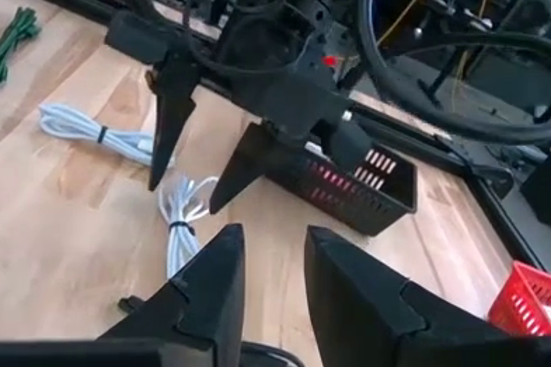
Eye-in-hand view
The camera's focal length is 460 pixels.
- Lateral offset, tool tip to the black basket at <365, 196>?
- 10.2 centimetres right
- Quick one: depth of the black basket at <365, 196>?
- 41.7 centimetres
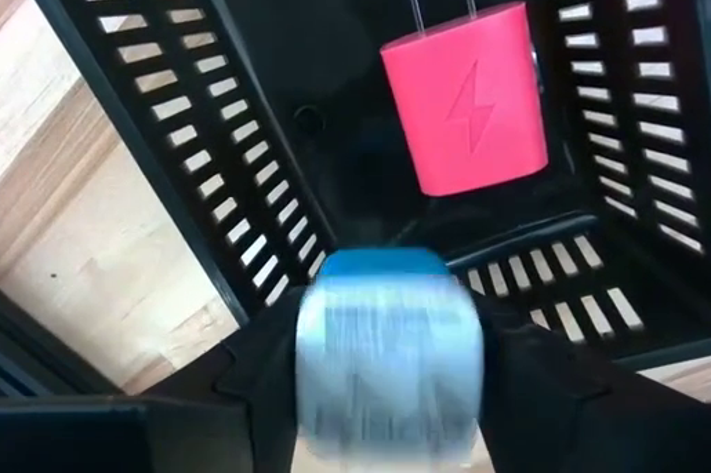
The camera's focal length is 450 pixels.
- Lateral offset, tool tip to the black slatted bin at <229, 64>?
- 4.7 centimetres left
- Quick one: depth of the black slatted bin at <229, 64>?
- 14.3 centimetres
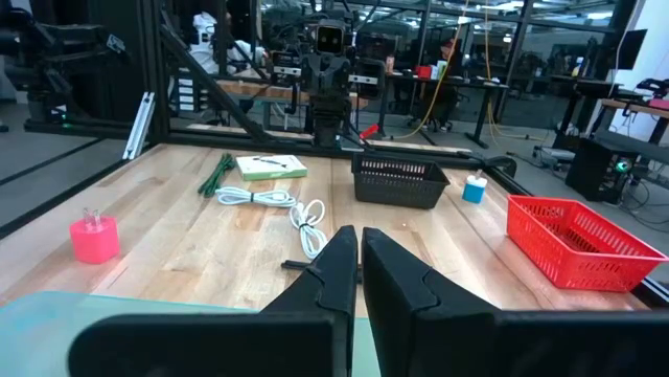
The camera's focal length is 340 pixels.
- Lateral offset, tool tip to the pink block at <94, 239>?
- 25.2 centimetres left
- Quick one: depth of the pink block at <94, 239>?
- 34.1 centimetres
